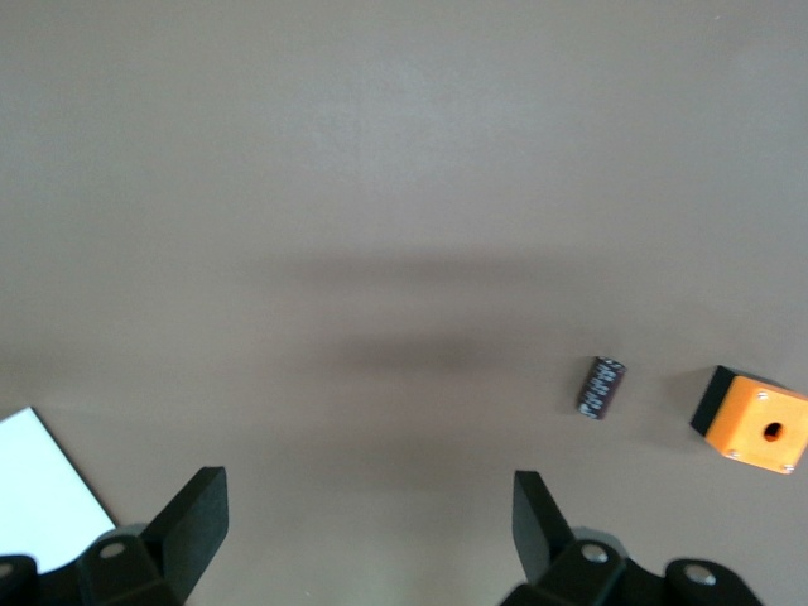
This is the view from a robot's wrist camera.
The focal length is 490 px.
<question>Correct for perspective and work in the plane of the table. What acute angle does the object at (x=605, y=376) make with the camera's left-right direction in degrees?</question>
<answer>69</answer>
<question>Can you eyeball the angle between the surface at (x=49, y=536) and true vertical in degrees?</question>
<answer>1</answer>
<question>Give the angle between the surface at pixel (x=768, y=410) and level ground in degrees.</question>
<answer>3</answer>
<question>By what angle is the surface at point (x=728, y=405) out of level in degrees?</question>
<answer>87</answer>
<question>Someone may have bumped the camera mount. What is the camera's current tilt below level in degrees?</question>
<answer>76</answer>
